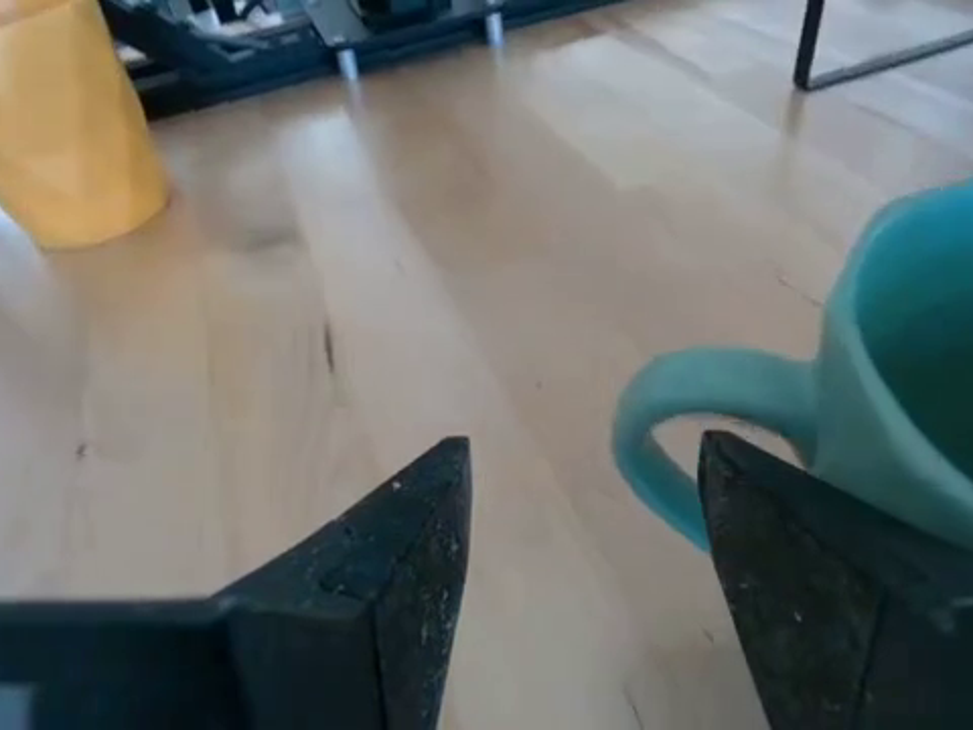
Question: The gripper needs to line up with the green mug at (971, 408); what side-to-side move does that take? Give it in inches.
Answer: right: 3.1

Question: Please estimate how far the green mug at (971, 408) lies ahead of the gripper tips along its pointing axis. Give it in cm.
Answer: 2.3

